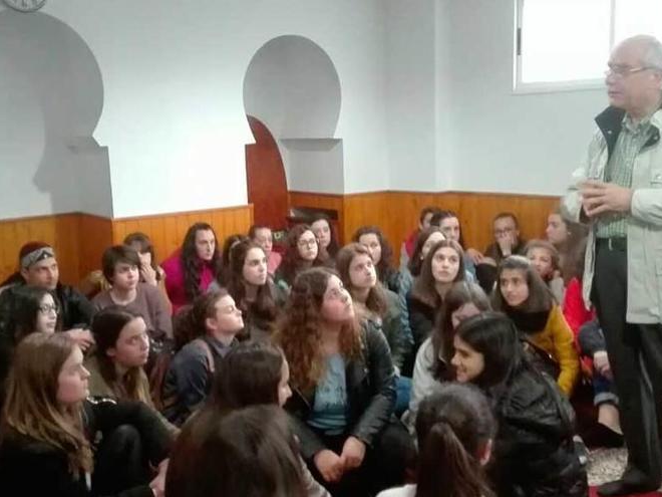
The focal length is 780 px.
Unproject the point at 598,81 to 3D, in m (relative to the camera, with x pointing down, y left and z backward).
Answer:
(-1.17, -1.88, -5.60)

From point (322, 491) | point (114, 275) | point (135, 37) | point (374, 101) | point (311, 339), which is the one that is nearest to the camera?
point (322, 491)

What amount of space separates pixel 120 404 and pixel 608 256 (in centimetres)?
176

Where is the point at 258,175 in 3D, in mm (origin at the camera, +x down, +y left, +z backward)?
(-678, 674, -7223)

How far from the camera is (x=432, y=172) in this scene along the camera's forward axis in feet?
21.6

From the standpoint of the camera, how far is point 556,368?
3574mm

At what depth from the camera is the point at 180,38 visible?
5.73m

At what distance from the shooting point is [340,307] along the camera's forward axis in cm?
303

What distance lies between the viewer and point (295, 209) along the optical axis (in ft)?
23.7

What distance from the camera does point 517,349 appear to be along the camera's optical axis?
2.71 m

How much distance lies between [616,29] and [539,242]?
5.95 ft

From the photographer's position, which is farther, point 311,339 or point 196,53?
point 196,53

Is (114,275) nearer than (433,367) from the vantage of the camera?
No

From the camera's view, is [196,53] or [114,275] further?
[196,53]

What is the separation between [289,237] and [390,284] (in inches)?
27.6

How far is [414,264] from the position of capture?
15.0 ft

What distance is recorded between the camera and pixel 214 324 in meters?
3.24

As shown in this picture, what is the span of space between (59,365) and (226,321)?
1.01m

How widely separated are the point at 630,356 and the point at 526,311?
2.42 ft

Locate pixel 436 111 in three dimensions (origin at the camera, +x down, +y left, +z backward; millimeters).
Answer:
(-1130, -875, -6532)

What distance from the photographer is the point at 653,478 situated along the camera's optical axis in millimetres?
2929

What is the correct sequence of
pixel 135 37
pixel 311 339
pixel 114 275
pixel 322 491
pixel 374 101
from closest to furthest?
1. pixel 322 491
2. pixel 311 339
3. pixel 114 275
4. pixel 135 37
5. pixel 374 101

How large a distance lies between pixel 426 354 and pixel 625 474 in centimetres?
88
